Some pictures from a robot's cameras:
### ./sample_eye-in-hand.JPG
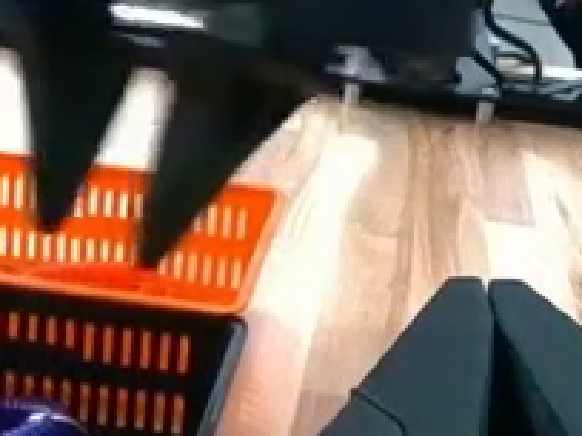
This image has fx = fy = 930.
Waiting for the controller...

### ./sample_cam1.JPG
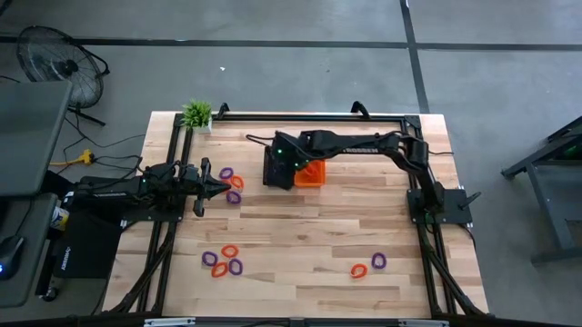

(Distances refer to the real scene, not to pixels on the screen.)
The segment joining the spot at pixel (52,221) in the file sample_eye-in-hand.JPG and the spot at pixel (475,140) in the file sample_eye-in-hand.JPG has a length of 43.0 cm.
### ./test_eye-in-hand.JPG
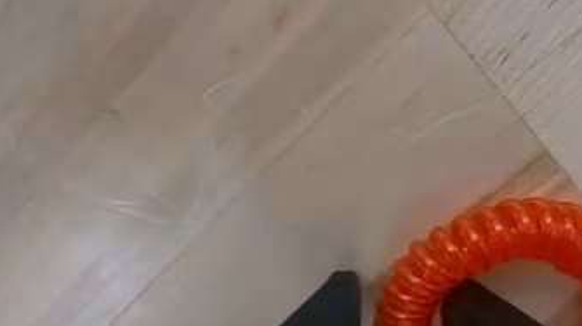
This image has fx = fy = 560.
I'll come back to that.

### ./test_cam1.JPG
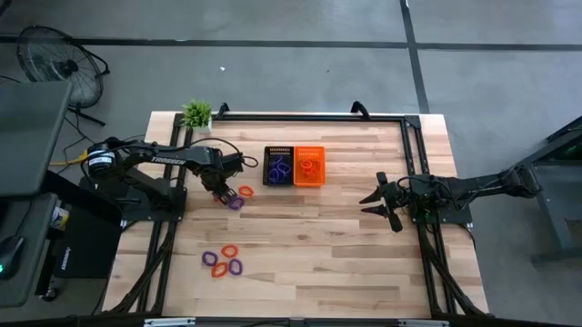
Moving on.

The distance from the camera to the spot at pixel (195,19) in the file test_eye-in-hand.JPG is 8.5 cm.
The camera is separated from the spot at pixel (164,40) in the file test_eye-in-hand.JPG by 8.6 cm.
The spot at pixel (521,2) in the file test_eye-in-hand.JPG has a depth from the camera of 7.9 cm.
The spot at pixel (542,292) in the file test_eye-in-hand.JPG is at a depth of 9.7 cm.
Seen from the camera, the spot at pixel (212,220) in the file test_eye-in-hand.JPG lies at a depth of 9.7 cm.
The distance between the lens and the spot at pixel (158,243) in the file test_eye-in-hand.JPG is 10.0 cm.
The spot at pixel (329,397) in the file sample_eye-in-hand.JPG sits 40.1 cm from the camera.
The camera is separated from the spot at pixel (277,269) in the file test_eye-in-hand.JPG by 10.0 cm.
